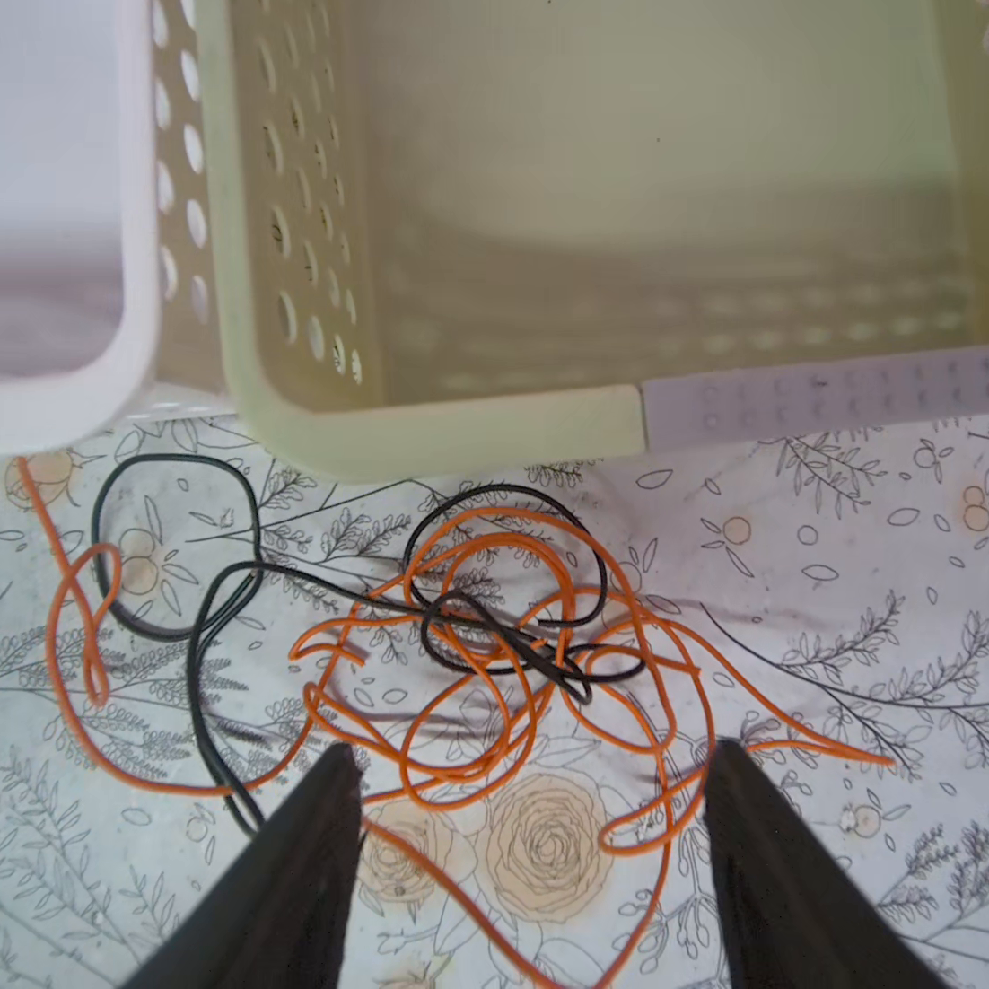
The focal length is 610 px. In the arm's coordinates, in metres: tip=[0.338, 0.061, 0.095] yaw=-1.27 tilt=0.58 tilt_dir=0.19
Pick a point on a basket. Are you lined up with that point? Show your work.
Basket: pixel (594, 183)
Where the gripper would land: (506, 656)
Error right in the image ≈ 0.027 m
Error up in the image ≈ 0.131 m
Image right, in the arm's axes = (cos(yaw), sin(yaw)) = (cos(-1.27), sin(-1.27)) = (0.296, -0.955)
Image up, in the arm's axes = (-sin(yaw), cos(yaw)) = (0.955, 0.296)
Move = error right × image right + error up × image up = 0.027 × (0.296, -0.955) + 0.131 × (0.955, 0.296) = (0.133, 0.013) m
New position = tip + move = (0.338, 0.061) + (0.133, 0.013) = (0.471, 0.074) m
Distance to move = √(0.133² + 0.013²) = 0.134 m
Lined up (within 0.02 m)? 0.134 ≥ 0.02, so no
